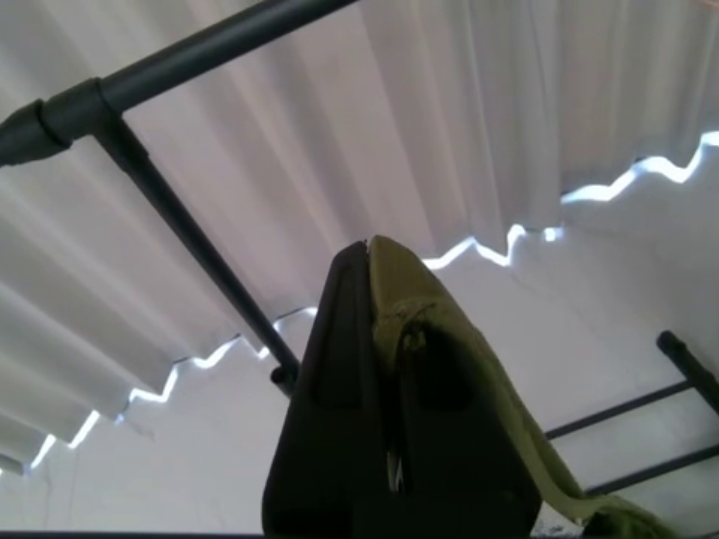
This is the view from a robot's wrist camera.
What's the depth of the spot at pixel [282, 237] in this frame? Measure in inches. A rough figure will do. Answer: 53 in
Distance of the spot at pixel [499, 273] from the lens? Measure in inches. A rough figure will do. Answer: 59 in
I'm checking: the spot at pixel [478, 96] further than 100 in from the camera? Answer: no
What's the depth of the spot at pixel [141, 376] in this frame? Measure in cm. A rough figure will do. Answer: 153 cm
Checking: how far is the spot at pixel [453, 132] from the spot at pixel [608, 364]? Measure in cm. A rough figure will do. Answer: 70 cm
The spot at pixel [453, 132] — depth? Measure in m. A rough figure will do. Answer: 1.26 m
